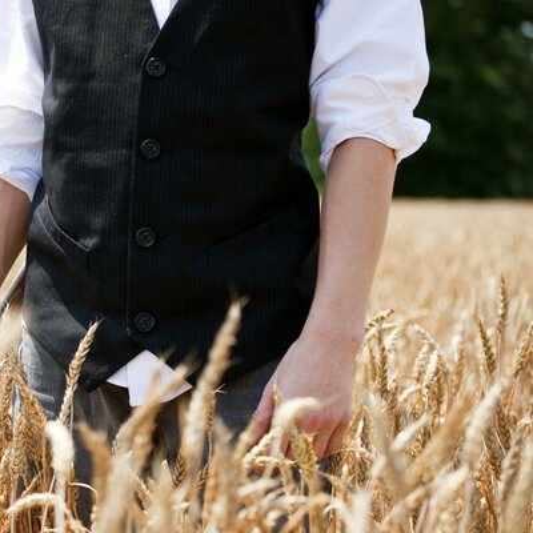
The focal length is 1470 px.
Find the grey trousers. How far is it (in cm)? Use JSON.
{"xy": [117, 408], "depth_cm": 178.1}
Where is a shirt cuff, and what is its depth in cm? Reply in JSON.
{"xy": [364, 116], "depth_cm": 164.1}
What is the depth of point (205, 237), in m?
1.690
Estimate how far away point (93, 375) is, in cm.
173.7
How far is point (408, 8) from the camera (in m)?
1.657
